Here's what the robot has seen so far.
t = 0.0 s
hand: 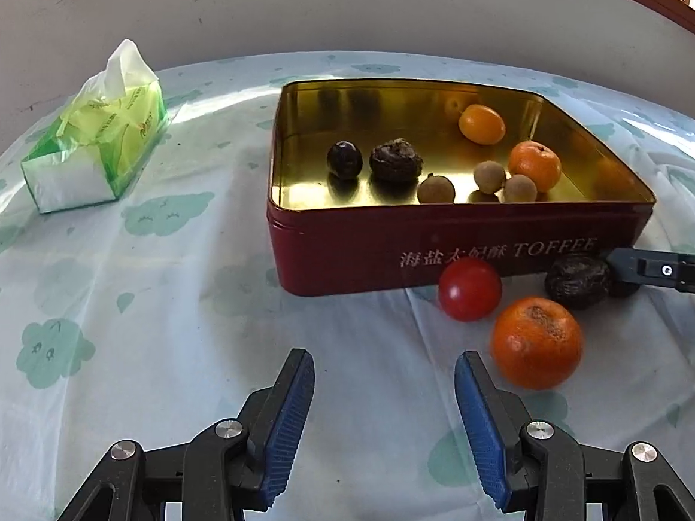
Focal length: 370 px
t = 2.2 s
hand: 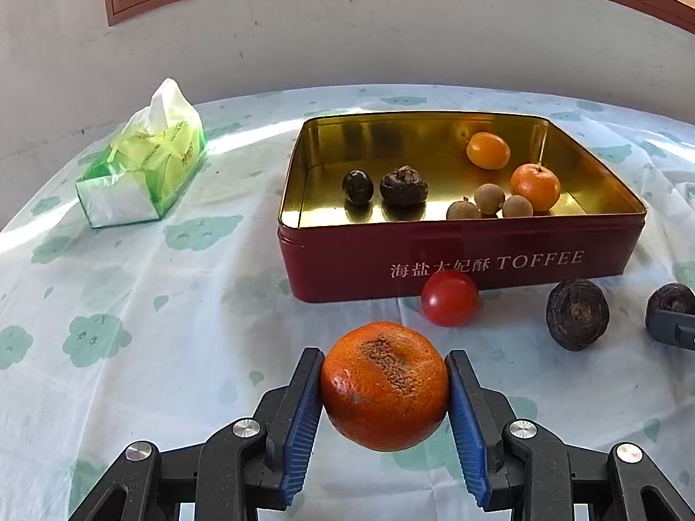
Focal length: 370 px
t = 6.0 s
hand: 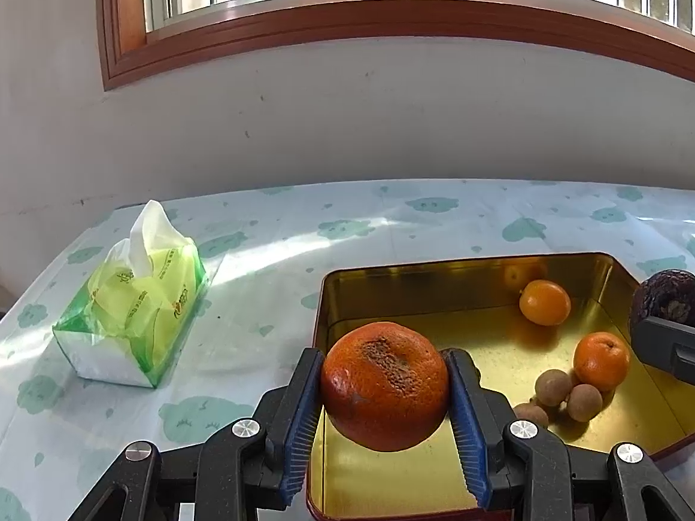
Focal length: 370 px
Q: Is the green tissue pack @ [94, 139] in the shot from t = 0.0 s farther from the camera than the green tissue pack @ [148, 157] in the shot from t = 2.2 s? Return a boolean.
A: False
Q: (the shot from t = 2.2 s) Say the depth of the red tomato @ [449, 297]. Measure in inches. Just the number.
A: 7.2
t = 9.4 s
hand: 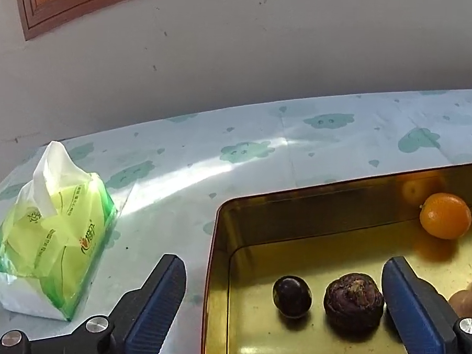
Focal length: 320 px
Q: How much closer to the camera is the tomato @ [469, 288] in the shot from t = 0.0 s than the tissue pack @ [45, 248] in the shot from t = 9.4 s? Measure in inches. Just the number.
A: 1.2
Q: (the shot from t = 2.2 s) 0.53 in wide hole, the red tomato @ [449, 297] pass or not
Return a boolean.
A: False
